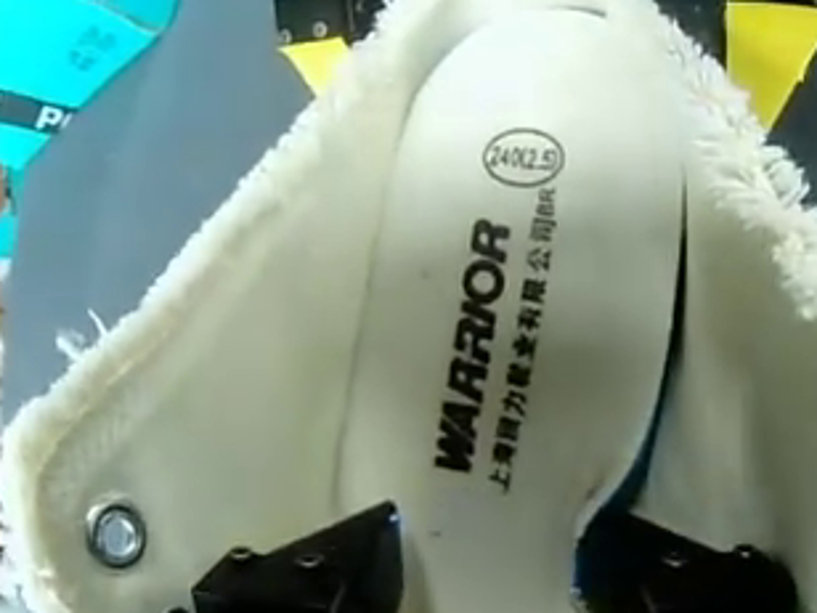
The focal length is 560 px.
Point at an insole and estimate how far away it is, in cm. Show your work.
Pixel: (513, 348)
Endpoints: (349, 410), (642, 444)
Size in the image = sqrt((642 - 349)^2 + (444 - 410)^2) = 295 px
Actual size ≈ 5.8 cm
Distance = focal length * actual size / size in the image = 560 * 5.8 / 295 = 11.0 cm
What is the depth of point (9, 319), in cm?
34.1
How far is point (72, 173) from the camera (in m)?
0.29
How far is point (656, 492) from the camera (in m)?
0.10
